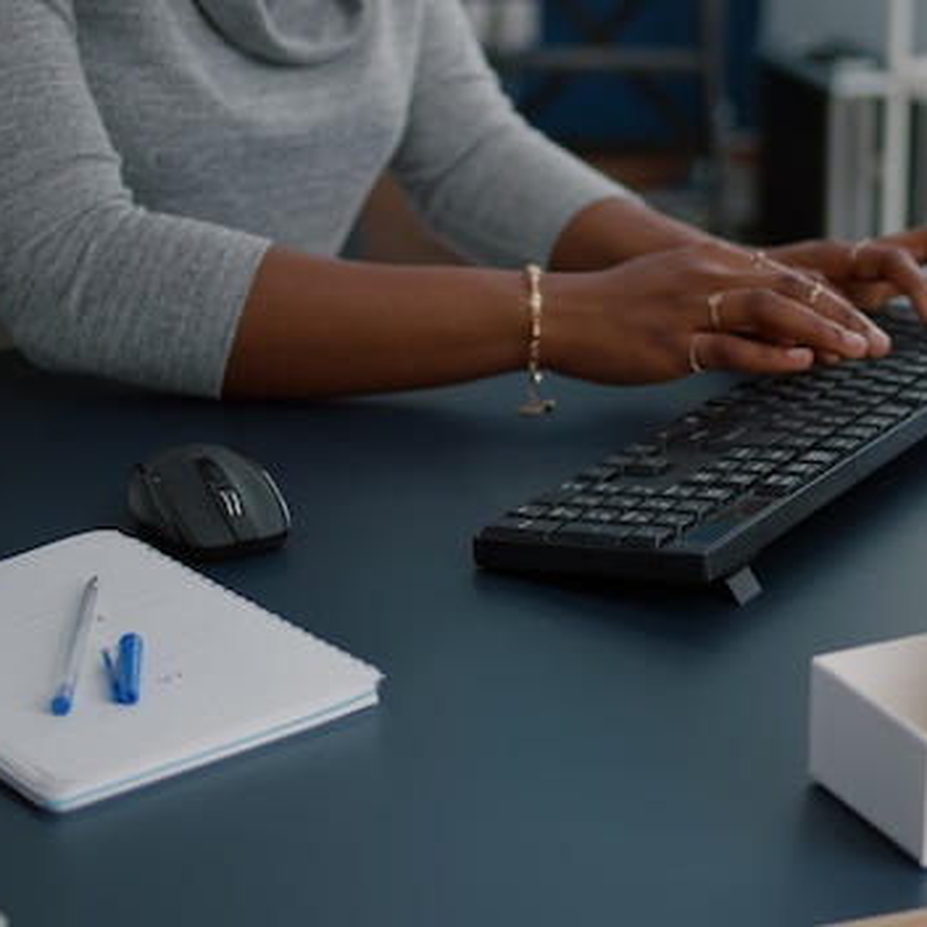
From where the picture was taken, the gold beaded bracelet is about 1.82 metres away.
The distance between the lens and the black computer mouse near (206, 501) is 1.62 metres.
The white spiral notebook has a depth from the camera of 1.50 metres.
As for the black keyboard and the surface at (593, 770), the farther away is the black keyboard.
